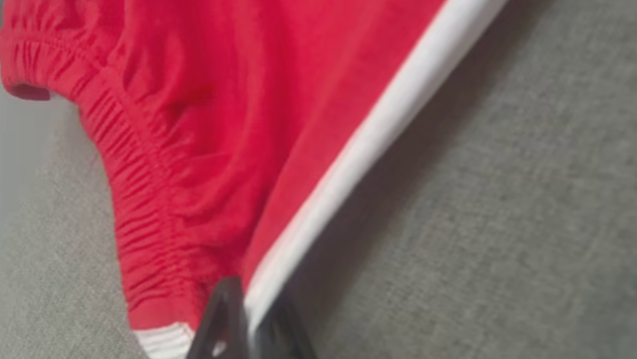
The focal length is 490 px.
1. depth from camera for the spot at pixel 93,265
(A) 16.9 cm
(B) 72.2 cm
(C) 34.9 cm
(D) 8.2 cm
A
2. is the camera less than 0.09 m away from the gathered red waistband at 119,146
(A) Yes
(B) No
B
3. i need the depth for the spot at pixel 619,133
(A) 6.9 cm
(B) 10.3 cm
B
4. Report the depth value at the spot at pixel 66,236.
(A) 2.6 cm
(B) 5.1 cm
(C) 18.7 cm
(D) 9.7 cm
C
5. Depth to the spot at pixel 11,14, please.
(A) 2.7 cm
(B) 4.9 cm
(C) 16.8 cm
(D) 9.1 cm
C
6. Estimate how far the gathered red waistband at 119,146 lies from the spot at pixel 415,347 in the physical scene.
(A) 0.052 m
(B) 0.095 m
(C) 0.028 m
B
